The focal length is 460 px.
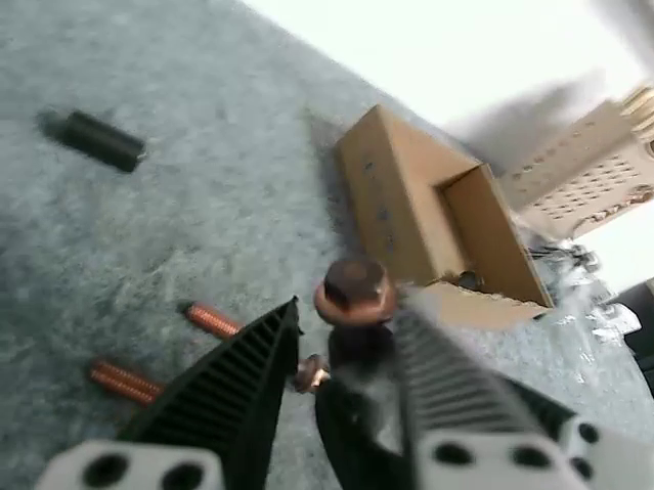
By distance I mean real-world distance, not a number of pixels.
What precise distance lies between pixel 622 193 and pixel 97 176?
640 millimetres

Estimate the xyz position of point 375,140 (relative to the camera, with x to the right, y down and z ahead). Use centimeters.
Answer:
(3.5, -7.7, 33.9)

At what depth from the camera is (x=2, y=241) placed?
6.90 inches

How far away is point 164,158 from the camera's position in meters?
0.25

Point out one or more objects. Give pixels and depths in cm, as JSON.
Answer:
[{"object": "bolt", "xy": [355, 291], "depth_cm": 10.7}]

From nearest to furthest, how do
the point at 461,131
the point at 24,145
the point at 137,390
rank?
the point at 137,390, the point at 24,145, the point at 461,131

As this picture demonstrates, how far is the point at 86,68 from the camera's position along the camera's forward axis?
0.25 meters

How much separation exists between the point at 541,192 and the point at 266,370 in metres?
0.58

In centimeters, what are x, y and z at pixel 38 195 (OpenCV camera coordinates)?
(-12.1, -2.1, 19.4)

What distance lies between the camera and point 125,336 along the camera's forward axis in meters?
0.19

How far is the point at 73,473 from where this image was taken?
69mm

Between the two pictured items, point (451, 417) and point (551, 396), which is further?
point (551, 396)

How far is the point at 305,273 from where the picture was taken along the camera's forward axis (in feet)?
0.90

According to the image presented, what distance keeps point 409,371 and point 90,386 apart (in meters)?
0.13

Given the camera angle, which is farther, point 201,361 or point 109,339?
point 109,339

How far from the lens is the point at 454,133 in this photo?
0.60 m

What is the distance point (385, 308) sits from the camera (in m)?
0.11

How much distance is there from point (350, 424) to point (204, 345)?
10.5cm
